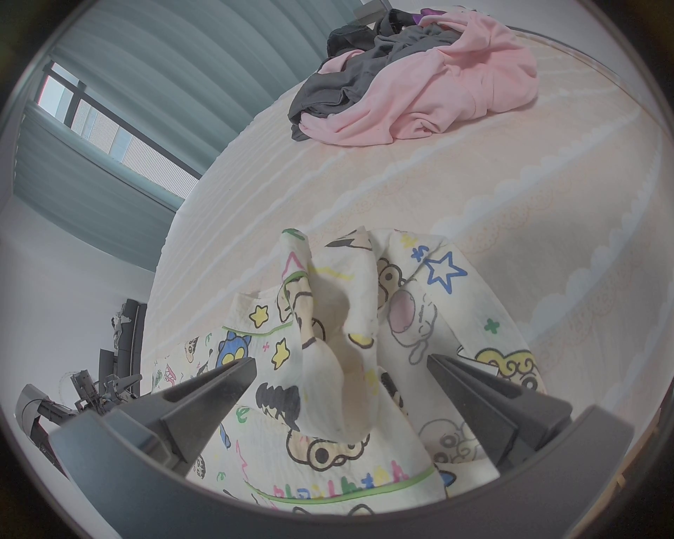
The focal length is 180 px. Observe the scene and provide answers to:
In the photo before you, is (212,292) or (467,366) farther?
(212,292)

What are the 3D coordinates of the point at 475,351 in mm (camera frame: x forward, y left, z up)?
(76, -72, -42)

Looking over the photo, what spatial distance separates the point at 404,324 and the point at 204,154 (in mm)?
1735

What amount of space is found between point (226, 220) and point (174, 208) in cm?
171.4

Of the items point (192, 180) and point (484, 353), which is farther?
point (192, 180)

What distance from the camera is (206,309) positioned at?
0.775 feet

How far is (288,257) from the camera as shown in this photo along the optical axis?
9.4 centimetres

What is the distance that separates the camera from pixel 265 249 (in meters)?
0.201

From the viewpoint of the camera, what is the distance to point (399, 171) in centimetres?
14.4

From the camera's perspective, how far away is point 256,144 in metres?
0.446

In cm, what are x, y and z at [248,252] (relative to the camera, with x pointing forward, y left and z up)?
(22.0, 11.3, 2.2)

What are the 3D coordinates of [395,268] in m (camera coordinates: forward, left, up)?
(0.103, -0.034, 0.001)

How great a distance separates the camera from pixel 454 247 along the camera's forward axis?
0.100 m

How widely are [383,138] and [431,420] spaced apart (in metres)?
0.235

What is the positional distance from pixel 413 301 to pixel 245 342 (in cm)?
14.8

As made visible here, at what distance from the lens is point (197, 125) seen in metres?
0.880

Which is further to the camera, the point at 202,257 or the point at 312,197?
the point at 202,257

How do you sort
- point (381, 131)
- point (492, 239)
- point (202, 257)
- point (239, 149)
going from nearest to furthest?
point (492, 239) < point (381, 131) < point (202, 257) < point (239, 149)

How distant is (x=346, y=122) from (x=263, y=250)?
0.181 metres

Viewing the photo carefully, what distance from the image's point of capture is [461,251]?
9.9 centimetres

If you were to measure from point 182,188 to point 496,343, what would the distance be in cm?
211.2

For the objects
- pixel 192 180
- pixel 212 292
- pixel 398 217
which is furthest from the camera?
pixel 192 180

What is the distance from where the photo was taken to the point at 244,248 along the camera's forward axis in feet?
0.757
